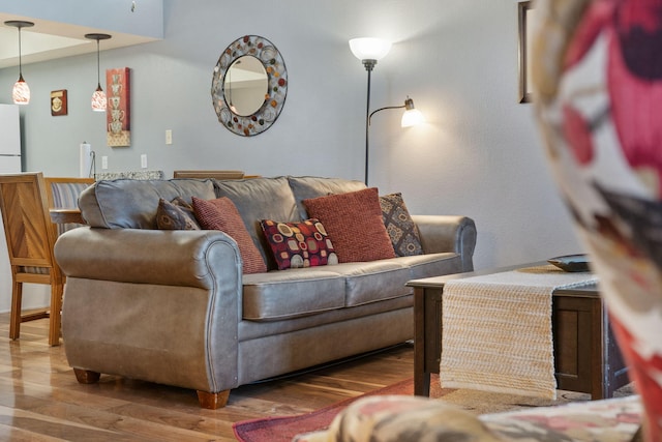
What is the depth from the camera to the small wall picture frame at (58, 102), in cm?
751.4
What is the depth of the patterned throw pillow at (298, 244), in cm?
390.0
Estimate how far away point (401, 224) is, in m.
4.402
